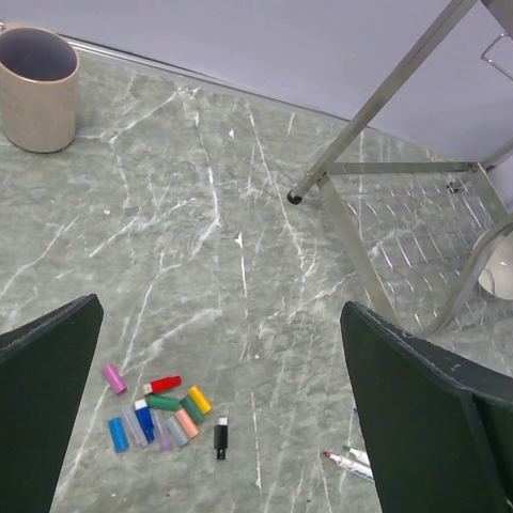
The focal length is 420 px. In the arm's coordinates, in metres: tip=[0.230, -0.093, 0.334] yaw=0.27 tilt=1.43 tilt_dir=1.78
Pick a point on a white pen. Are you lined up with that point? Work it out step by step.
White pen: pixel (356, 467)
Going straight down, the gripper lands at: (105, 433)
Error right in the image ≈ 0.283 m
Error up in the image ≈ -0.020 m
Image right, in the arm's axes = (cos(yaw), sin(yaw)) = (cos(0.27), sin(0.27)) = (0.964, 0.267)
Image up, in the arm's axes = (-sin(yaw), cos(yaw)) = (-0.267, 0.964)
Move = error right × image right + error up × image up = 0.283 × (0.964, 0.267) + (-0.020) × (-0.267, 0.964) = (0.278, 0.056) m
New position = tip + move = (0.230, -0.093) + (0.278, 0.056) = (0.508, -0.037) m
Distance to move = √(0.278² + 0.056²) = 0.284 m
Lined up (within 0.02 m)? 0.284 ≥ 0.02, so no
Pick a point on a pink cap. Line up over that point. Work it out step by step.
Pink cap: pixel (118, 385)
Going straight down, the gripper lands at: (105, 433)
Error right in the image ≈ 0.003 m
Error up in the image ≈ 0.045 m
Image right, in the arm's axes = (cos(yaw), sin(yaw)) = (cos(0.27), sin(0.27)) = (0.964, 0.267)
Image up, in the arm's axes = (-sin(yaw), cos(yaw)) = (-0.267, 0.964)
Move = error right × image right + error up × image up = 0.003 × (0.964, 0.267) + 0.045 × (-0.267, 0.964) = (-0.009, 0.044) m
New position = tip + move = (0.230, -0.093) + (-0.009, 0.044) = (0.221, -0.049) m
Distance to move = √((-0.009)² + 0.044²) = 0.045 m
Already lined up (within 0.02 m)? 0.045 ≥ 0.02, so no
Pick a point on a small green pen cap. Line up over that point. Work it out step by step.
Small green pen cap: pixel (193, 412)
Going straight down, the gripper lands at: (105, 433)
Error right in the image ≈ 0.085 m
Error up in the image ≈ 0.025 m
Image right, in the arm's axes = (cos(yaw), sin(yaw)) = (cos(0.27), sin(0.27)) = (0.964, 0.267)
Image up, in the arm's axes = (-sin(yaw), cos(yaw)) = (-0.267, 0.964)
Move = error right × image right + error up × image up = 0.085 × (0.964, 0.267) + 0.025 × (-0.267, 0.964) = (0.075, 0.047) m
New position = tip + move = (0.230, -0.093) + (0.075, 0.047) = (0.305, -0.046) m
Distance to move = √(0.075² + 0.047²) = 0.089 m
Already lined up (within 0.02 m)? 0.089 ≥ 0.02, so no
